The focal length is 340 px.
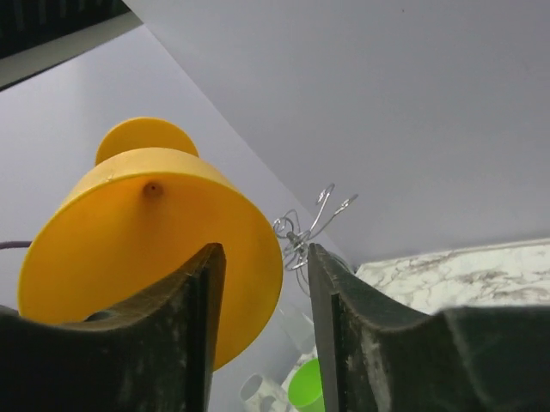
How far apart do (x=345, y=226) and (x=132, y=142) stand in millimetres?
806

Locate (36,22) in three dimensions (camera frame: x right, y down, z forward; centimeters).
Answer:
(-176.7, -136.3, 244.0)

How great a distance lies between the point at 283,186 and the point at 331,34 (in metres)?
0.48

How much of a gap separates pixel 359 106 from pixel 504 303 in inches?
17.70

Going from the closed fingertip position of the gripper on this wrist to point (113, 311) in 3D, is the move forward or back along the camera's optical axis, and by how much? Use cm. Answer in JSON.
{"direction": "back", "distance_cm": 7.2}

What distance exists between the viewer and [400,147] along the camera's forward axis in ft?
2.27

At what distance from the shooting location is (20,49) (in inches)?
92.62

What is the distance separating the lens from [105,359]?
0.169ft

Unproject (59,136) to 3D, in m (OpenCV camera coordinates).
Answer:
(-0.492, -0.164, 0.752)

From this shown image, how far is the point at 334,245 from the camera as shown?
1068 mm

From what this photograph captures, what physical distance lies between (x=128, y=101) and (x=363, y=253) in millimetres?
776

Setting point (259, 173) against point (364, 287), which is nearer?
point (364, 287)

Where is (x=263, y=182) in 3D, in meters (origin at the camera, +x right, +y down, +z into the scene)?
(-0.042, -0.077, 0.991)

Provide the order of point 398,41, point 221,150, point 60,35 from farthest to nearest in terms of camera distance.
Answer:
point 60,35 > point 221,150 > point 398,41

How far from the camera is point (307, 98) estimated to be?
0.75m

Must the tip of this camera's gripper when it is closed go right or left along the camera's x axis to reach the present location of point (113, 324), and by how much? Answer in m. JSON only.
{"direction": "left", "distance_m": 0.025}

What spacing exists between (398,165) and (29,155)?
0.79 metres

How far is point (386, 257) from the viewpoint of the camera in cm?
96.1

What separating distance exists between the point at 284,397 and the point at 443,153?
53.4 centimetres

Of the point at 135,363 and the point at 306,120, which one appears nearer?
the point at 135,363

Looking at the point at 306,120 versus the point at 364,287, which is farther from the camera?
the point at 306,120

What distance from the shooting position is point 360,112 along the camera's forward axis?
0.70 m

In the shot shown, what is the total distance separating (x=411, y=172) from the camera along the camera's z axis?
72.0cm

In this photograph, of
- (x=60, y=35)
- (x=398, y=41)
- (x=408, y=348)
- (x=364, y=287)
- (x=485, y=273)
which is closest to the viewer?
(x=408, y=348)

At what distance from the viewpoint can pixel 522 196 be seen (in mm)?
609

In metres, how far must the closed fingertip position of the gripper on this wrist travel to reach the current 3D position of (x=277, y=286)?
0.02

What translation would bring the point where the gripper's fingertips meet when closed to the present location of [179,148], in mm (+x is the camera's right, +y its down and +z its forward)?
(-68, -64, 102)
